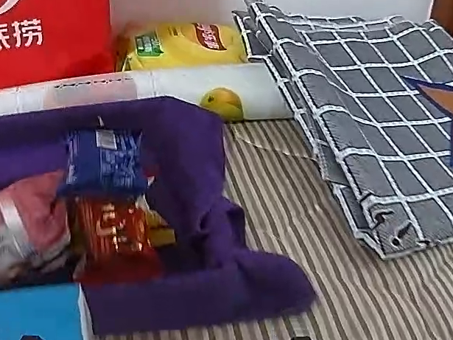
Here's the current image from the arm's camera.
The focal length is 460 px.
What's the grasp width for the small colourful packet near <102, 157>, in cm?
Answer:
4.3 cm
the grey checked cloth near <380, 140> or the purple cloth near <212, 283> nearer to camera
Answer:
the purple cloth
